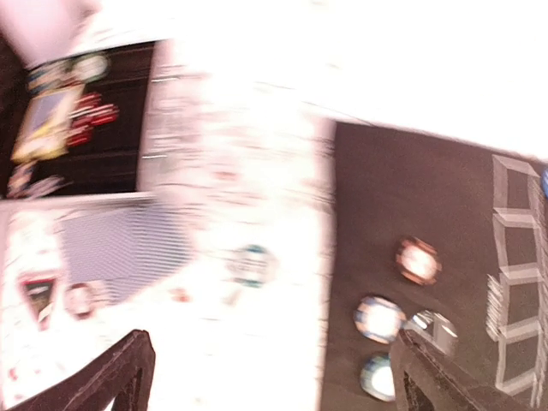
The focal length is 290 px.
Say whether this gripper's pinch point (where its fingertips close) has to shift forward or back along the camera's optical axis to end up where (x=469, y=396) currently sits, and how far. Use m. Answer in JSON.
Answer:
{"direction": "back", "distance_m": 0.045}

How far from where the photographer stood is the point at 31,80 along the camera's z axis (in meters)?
0.262

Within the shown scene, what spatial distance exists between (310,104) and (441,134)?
7.00 inches

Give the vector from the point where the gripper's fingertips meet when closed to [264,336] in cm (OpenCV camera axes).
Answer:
(-0.7, 7.2, 15.6)

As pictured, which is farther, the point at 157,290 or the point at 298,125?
the point at 298,125

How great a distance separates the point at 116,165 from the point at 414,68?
16.07 inches

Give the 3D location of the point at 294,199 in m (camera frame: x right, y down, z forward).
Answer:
(0.023, -0.003, 0.289)

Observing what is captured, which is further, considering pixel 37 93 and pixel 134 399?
pixel 37 93

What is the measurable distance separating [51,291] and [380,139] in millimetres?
401

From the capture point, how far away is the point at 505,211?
0.300 m

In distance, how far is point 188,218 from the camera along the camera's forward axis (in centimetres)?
27.5

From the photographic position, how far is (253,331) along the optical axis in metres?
0.250

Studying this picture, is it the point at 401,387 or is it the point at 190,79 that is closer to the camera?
the point at 401,387

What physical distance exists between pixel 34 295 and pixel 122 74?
275 millimetres

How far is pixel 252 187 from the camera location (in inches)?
11.38

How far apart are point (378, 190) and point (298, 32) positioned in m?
0.244

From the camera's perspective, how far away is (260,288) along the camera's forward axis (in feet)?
0.858

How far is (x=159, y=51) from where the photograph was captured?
0.304m

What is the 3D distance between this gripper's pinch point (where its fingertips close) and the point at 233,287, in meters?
0.172

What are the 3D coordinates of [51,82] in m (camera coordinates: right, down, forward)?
(-0.278, -0.151, 0.275)

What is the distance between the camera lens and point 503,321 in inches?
10.34

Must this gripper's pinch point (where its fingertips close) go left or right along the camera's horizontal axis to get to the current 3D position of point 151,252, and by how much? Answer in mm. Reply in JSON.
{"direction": "left", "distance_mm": 107}

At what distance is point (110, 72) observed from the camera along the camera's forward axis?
0.979 ft

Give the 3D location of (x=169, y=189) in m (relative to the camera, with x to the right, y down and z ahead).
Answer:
(-0.103, -0.012, 0.281)

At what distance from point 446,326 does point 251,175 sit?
0.265 meters

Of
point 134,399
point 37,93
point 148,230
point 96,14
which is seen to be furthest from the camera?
point 96,14

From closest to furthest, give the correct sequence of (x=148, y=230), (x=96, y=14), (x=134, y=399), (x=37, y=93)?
1. (x=134, y=399)
2. (x=148, y=230)
3. (x=37, y=93)
4. (x=96, y=14)
